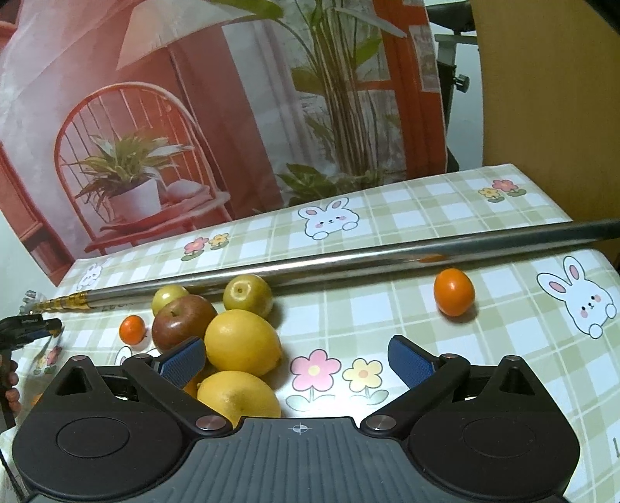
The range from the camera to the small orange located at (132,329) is 283 millimetres.
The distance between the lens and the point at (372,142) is 541 millimetres.
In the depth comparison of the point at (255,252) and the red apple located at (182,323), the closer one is the red apple located at (182,323).
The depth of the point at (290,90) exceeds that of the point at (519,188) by 159 millimetres.
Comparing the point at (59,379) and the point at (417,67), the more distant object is the point at (417,67).
